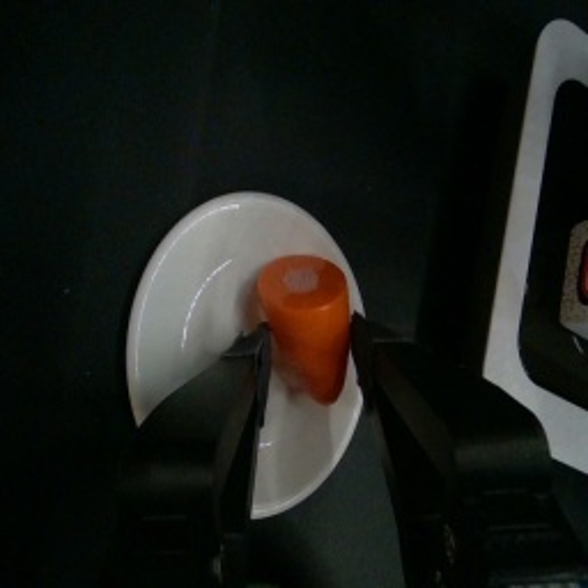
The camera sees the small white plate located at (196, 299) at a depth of 14 centimetres.
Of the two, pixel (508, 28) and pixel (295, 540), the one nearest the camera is pixel (295, 540).
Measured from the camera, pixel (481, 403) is 8 centimetres away.
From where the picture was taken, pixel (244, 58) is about 16 centimetres away.
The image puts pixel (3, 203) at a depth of 13 centimetres.
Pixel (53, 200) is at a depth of 13 centimetres.
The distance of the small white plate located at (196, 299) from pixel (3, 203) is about 7 centimetres.
